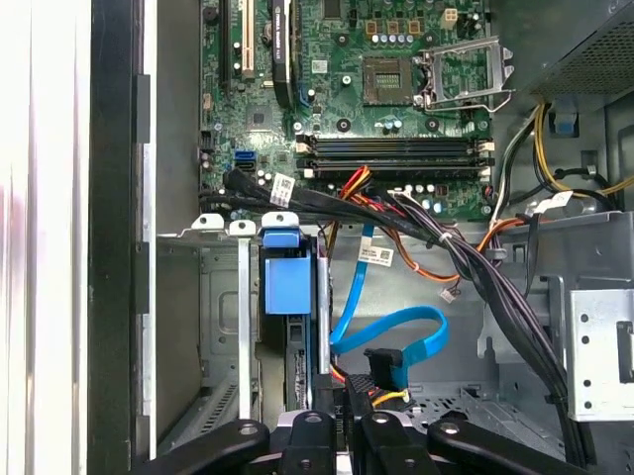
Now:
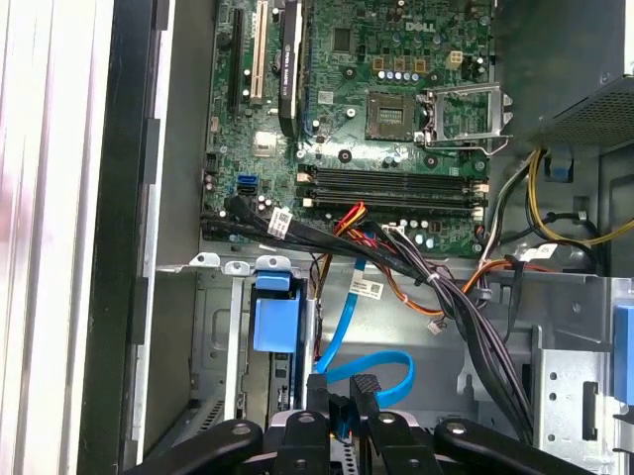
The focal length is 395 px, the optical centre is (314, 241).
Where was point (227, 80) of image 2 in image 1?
[217, 55]
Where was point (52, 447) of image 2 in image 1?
[62, 447]
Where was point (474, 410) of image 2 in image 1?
[494, 376]
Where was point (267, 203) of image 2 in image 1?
[267, 177]
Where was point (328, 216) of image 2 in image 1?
[330, 186]
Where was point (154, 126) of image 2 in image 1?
[143, 81]
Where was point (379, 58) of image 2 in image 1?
[372, 22]
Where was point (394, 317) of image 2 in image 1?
[406, 286]
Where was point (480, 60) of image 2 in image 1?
[476, 17]
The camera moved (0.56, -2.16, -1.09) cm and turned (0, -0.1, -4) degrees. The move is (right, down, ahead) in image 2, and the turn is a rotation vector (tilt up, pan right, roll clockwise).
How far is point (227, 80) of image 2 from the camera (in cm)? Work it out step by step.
Match in image 1: (217, 55)
Lens distortion: small
With the camera's turn undone = (217, 55) rotated by (0, 0.1, 4) degrees = (231, 49)
Shift in y = 49 - 80 = -31 px
Pixels from centre = 49 - 241 = -192 px
Depth = (focal length * move down - pixels from centre * move ahead) / shift = (395 * (-2.16) - (-192) * (-1.09)) / (-31) = (-853.2 - 209.28) / (-31) = -1062.48 / (-31) = 34.3 cm
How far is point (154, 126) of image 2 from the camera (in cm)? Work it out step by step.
Match in image 1: (143, 81)
Lens distortion: small
With the camera's turn undone = (143, 81) rotated by (0, 0.1, 4) degrees = (155, 70)
Shift in y = 70 - 126 = -56 px
Pixels from centre = 70 - 241 = -171 px
Depth = (focal length * move down - pixels from centre * move ahead) / shift = (395 * (-2.16) - (-171) * (-1.09)) / (-56) = (-853.2 - 186.39) / (-56) = -1039.59 / (-56) = 18.6 cm
